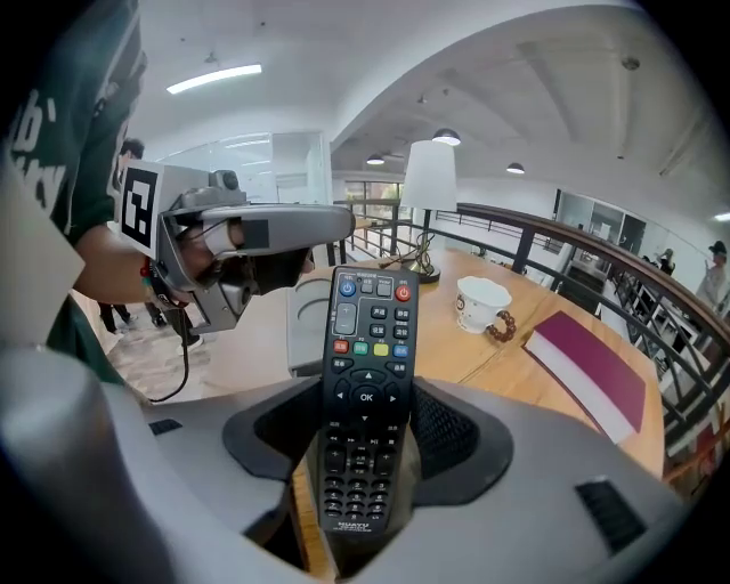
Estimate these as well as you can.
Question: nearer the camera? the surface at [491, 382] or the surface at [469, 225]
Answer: The surface at [491, 382]

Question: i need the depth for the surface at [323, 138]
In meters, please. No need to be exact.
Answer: About 2.6 meters

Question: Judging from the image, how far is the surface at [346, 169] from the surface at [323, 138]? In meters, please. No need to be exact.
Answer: About 3.2 meters

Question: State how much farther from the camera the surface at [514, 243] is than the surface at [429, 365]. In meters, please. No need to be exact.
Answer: About 4.5 meters

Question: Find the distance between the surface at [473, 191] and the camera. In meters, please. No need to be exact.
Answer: About 5.7 meters

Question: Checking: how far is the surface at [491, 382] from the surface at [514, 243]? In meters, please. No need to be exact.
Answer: About 7.0 meters

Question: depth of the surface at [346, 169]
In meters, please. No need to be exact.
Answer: About 5.4 meters

